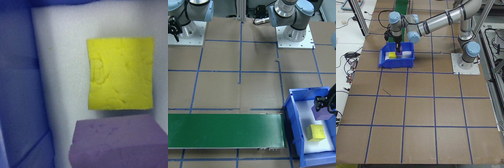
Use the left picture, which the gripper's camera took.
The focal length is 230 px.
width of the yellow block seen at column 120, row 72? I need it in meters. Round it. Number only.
0.06
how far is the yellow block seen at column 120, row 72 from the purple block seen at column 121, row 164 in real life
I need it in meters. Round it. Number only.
0.10
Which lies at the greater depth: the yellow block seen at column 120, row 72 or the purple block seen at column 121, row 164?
yellow block
